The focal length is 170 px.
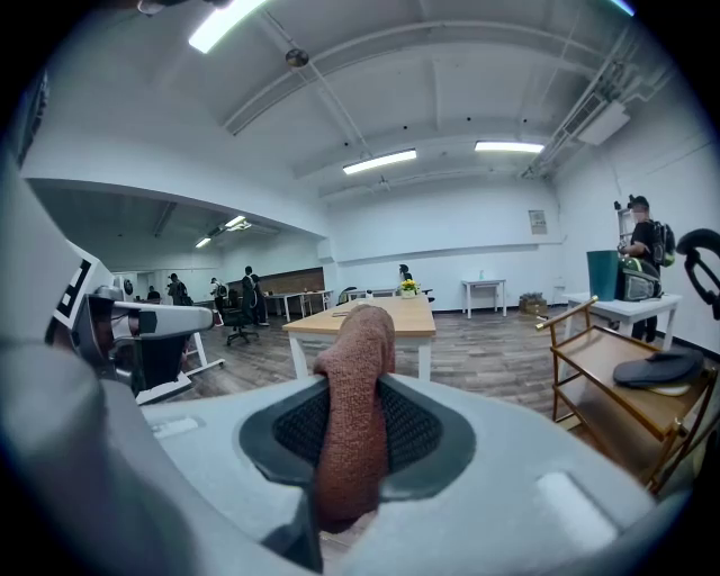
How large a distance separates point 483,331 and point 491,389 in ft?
4.95

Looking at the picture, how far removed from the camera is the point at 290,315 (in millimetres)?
5063

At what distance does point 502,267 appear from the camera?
3095 mm

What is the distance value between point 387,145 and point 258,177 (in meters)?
2.21

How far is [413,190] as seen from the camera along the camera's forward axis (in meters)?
3.48

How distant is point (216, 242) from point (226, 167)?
5613 mm

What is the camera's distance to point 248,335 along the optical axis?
10.464 ft

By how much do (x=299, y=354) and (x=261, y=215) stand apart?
2467mm

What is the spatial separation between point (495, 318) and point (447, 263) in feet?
5.04

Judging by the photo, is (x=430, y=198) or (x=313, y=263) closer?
(x=430, y=198)

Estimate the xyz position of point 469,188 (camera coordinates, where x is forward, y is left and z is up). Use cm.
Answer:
(305.3, -237.4, 224.2)

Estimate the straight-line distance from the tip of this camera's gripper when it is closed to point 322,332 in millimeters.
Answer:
746

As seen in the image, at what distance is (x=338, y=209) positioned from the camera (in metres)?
4.15

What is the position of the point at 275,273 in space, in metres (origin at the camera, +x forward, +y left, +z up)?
(5.203, 2.863, 0.520)

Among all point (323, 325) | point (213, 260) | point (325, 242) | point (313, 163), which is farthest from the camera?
point (213, 260)

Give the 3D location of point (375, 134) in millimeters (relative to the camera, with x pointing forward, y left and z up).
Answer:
(2287, -221, 2647)

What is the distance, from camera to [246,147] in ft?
6.27

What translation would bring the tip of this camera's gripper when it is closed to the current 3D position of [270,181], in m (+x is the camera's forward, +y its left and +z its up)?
(2.352, 1.593, 1.943)

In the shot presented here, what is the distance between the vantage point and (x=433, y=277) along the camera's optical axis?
366.8 centimetres

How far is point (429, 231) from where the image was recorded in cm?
350.6

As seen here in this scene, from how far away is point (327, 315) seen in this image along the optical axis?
3.728 feet

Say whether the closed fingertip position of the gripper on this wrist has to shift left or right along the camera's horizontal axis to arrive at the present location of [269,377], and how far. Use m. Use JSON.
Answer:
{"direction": "left", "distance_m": 1.017}

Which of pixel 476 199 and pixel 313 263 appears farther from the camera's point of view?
pixel 313 263

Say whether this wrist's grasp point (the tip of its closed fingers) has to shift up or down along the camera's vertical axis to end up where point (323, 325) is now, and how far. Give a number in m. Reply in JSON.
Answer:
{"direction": "down", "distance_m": 0.135}

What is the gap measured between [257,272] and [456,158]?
6690 millimetres

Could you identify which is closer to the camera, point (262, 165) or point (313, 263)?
point (262, 165)

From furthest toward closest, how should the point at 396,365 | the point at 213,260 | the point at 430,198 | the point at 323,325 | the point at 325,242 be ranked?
the point at 213,260, the point at 325,242, the point at 430,198, the point at 396,365, the point at 323,325
